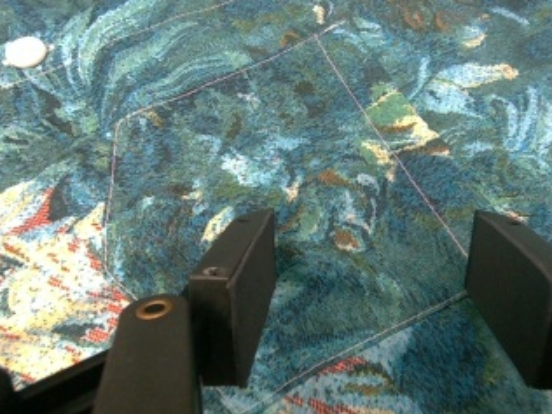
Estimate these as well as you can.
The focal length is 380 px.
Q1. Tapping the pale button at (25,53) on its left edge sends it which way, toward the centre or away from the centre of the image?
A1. toward the centre

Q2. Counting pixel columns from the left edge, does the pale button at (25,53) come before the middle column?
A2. yes

